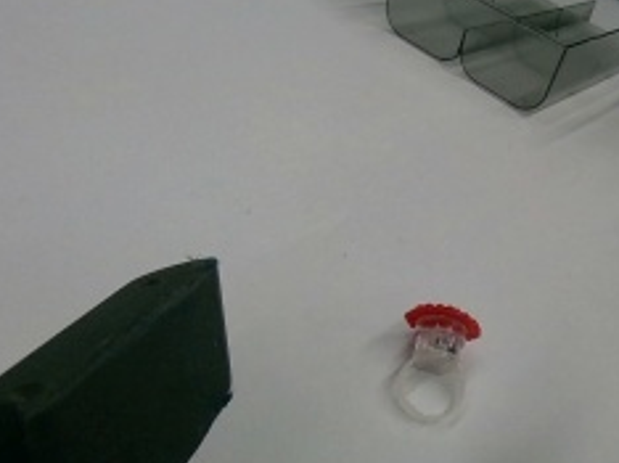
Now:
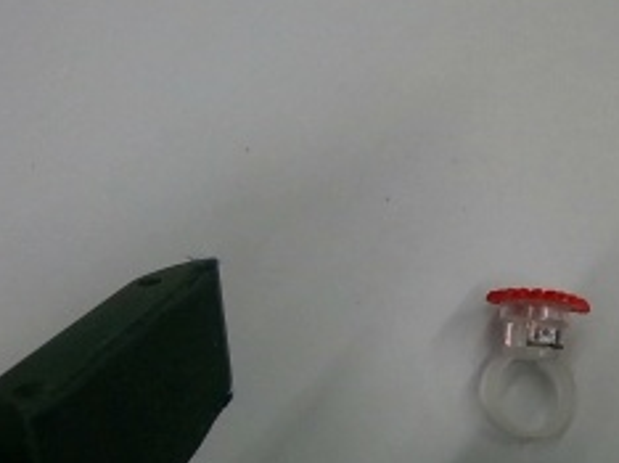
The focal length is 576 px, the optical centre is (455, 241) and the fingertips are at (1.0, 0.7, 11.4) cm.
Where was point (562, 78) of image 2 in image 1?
[490, 198]
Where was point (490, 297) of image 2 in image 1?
[408, 316]
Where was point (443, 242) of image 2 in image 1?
[379, 287]
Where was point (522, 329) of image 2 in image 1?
[428, 336]
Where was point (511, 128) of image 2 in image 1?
[446, 223]
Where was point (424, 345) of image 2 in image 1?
[354, 352]
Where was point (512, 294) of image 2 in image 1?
[423, 310]
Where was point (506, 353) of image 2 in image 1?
[415, 361]
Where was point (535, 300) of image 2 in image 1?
[441, 316]
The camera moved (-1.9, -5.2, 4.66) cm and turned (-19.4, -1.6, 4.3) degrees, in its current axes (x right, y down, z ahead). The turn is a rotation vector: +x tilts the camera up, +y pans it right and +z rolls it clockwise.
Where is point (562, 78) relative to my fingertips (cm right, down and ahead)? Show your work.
In image 1: (490, 198)
Lens distortion: small
Without the rotation = (490, 198) rotated by (19.4, 1.6, -4.3) degrees = (499, -15)
Shift in y = -15 − 78 = -93 px
Pixels from centre = -15 − 241 = -256 px
Depth = (focal length × move down − pixels from centre × move ahead) / shift = (576 × (-5.2) − (-256) × 4.66) / (-93) = (-2995.2 − (-1192.96)) / (-93) = -1802.24 / (-93) = 19.4 cm
Right of the camera = (x − centre x) × depth / focal length = (562 − 455) × 19.4 / 576 = 3.6 cm
Down from the camera = (y − centre y) × depth / focal length = (78 − 241) × 19.4 / 576 = -5.5 cm
From the fingertips = (right, down, depth) − fingertips = (3.6, -5.5, 19.4) − (1.0, 0.7, 11.4) = (2.6, -6.2, 8.0) cm
Is that point where the fingertips would close? no
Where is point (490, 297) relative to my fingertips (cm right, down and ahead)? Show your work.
In image 1: (408, 316)
Lens distortion: small
Without the rotation = (408, 316) rotated by (19.4, 1.6, -4.3) degrees = (422, 122)
Shift in y = 122 − 297 = -175 px
Pixels from centre = 122 − 241 = -119 px
Depth = (focal length × move down − pixels from centre × move ahead) / shift = (576 × (-5.2) − (-119) × 4.66) / (-175) = (-2995.2 − (-554.54)) / (-175) = -2440.66 / (-175) = 13.9 cm
Right of the camera = (x − centre x) × depth / focal length = (490 − 455) × 13.9 / 576 = 0.8 cm
Down from the camera = (y − centre y) × depth / focal length = (297 − 241) × 13.9 / 576 = 1.4 cm
From the fingertips = (right, down, depth) − fingertips = (0.8, 1.4, 13.9) − (1.0, 0.7, 11.4) = (-0.2, 0.7, 2.5) cm
Is that point where the fingertips would close? no
